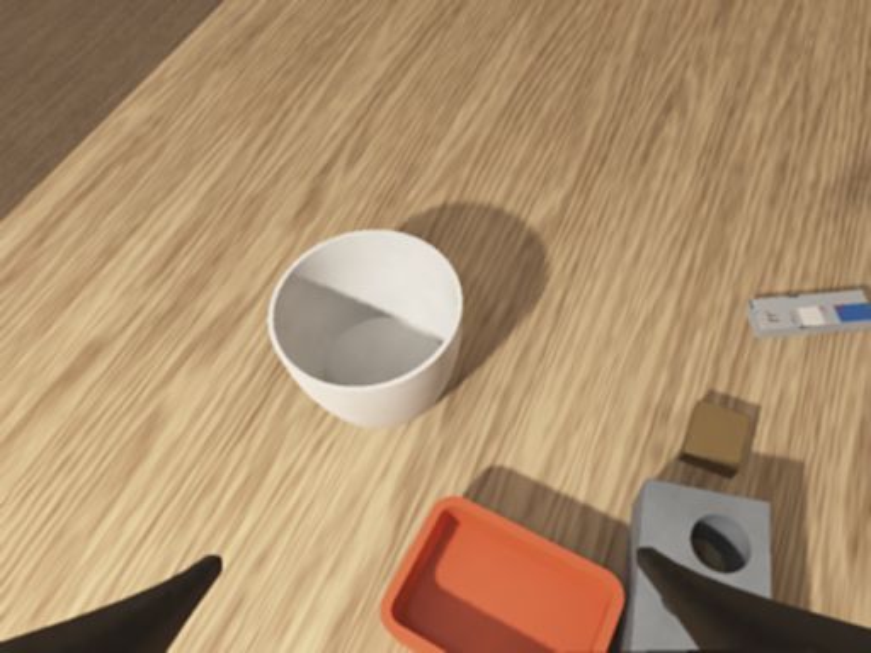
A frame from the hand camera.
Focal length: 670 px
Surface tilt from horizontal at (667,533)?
0 degrees
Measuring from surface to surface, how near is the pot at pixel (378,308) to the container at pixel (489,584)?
68 millimetres
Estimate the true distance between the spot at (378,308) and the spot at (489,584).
239 millimetres
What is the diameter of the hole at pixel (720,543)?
35 millimetres
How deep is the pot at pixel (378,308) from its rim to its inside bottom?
92 millimetres
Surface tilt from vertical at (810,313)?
90 degrees
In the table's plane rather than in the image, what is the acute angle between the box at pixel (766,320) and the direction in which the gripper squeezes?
2 degrees
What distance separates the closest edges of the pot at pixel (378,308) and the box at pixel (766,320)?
238 millimetres
